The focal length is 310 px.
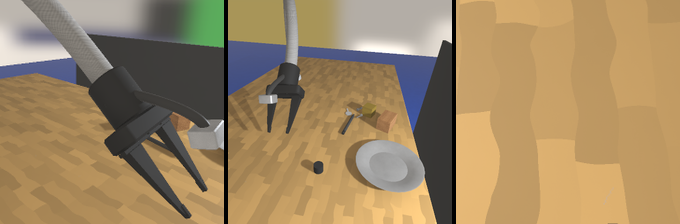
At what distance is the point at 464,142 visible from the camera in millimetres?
158

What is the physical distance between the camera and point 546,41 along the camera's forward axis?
7.20 inches

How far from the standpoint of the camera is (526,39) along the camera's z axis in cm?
18.3

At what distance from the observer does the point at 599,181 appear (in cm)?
15.5

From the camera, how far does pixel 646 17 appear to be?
0.19 meters
